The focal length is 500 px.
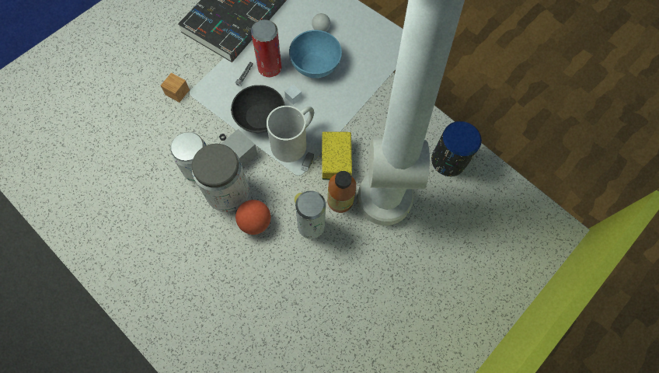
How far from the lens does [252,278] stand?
95.8cm

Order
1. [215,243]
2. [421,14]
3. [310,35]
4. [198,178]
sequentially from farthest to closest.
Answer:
[310,35]
[215,243]
[198,178]
[421,14]

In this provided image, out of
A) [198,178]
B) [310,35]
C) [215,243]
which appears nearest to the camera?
[198,178]

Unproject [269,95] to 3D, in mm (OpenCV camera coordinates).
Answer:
(-129, -193, 1079)

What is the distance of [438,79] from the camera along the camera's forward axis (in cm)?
66.6

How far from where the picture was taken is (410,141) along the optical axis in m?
0.76

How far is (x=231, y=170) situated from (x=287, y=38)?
42.2cm

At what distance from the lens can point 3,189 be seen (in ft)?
3.31

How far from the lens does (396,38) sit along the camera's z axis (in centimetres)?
116.6

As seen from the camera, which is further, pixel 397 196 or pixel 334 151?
pixel 334 151

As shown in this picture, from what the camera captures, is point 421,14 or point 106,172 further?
point 106,172

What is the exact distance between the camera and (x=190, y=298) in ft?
3.09

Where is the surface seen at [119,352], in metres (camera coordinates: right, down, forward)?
(-0.328, 0.259, 0.789)

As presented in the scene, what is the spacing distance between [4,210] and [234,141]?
1.398ft

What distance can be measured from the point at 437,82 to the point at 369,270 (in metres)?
0.43

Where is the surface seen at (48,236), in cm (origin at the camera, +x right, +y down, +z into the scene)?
(-54.3, 9.7, 97.7)

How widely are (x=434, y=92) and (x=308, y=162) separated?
406mm

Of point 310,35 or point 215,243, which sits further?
point 310,35

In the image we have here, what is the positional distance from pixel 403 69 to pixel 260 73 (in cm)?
52.6

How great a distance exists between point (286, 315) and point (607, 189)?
158.7cm

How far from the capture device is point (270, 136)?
97.1 cm

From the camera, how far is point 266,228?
96.1 centimetres

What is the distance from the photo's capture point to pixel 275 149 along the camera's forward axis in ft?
3.30
